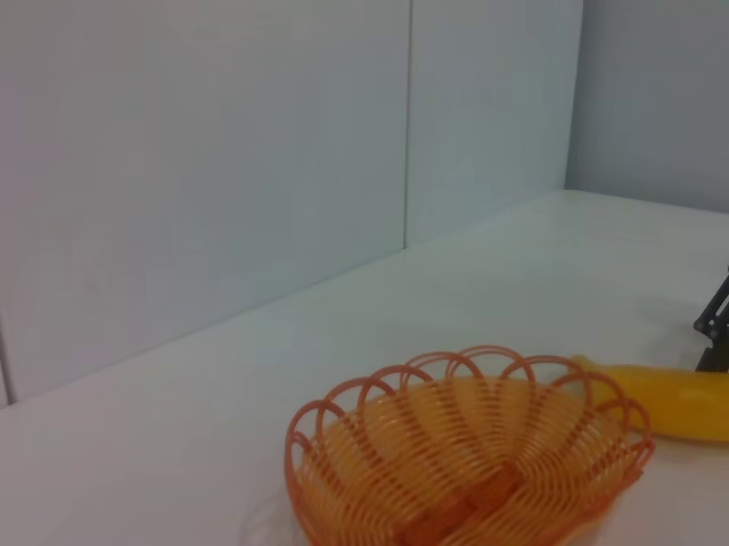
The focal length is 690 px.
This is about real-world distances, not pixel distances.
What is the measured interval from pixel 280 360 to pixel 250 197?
0.126 m

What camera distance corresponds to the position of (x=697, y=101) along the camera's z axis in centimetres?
82.2

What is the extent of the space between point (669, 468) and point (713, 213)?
558mm

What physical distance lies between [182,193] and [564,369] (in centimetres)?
27.6

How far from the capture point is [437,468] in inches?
13.00

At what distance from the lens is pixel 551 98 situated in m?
0.853

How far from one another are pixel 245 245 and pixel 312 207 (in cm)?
7.4

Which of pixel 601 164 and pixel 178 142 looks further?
pixel 601 164

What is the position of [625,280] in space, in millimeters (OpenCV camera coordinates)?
(234, 3, 609)

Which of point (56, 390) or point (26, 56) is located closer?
point (26, 56)

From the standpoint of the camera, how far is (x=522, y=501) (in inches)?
12.40

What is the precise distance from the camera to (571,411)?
34.8cm

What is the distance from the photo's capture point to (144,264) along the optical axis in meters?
0.456

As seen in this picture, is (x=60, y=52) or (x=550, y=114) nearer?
(x=60, y=52)

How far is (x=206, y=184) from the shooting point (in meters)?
0.478

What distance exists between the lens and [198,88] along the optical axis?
45.4 cm

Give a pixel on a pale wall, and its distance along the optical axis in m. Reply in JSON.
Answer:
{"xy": [229, 172], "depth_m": 0.491}

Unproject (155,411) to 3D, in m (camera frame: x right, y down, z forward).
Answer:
(-0.117, 0.079, 0.407)
